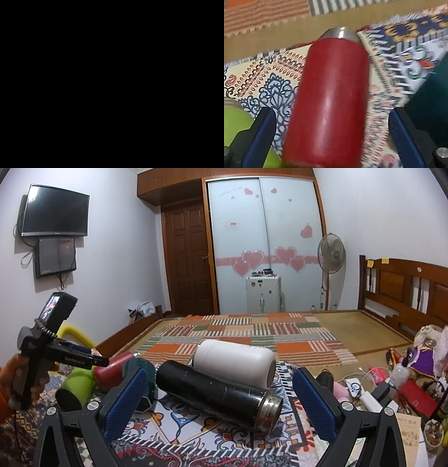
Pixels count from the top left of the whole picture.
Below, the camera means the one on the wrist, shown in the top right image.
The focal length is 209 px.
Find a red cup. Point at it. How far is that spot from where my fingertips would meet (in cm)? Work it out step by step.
Where the fingertips would meet: at (332, 111), depth ≈ 13.1 cm
Red cup: at (328, 107), depth ≈ 14.0 cm
Ahead = object depth − fingertip depth = 14.0 − 13.1 = 0.9 cm
Right of the fingertips ≈ -0.2 cm
Down from the fingertips ≈ -0.1 cm
Straight-line distance = √(ahead² + right² + down²) = √(0.9² + (-0.2)² + (-0.1)²) = 0.9 cm
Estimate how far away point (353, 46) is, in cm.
17.1
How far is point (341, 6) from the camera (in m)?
0.565
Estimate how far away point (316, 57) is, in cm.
16.7
